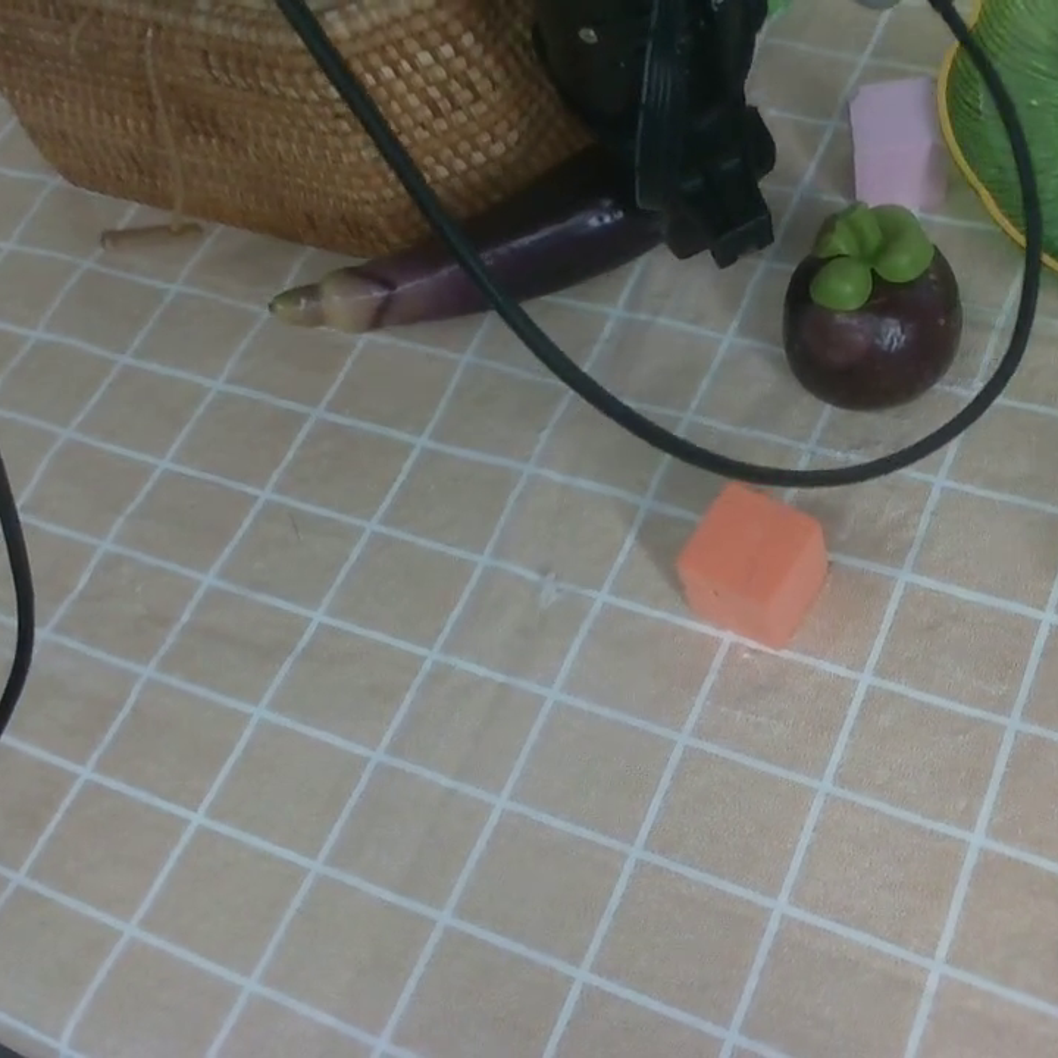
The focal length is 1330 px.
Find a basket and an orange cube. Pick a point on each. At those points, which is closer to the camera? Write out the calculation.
Basket: pixel (175, 105), depth: about 51.8 cm
Orange cube: pixel (750, 563), depth: about 42.3 cm
Depths: 42.3 < 51.8
Answer: orange cube
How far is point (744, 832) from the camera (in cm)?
41.6
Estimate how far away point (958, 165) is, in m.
0.50
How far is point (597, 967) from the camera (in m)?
0.40
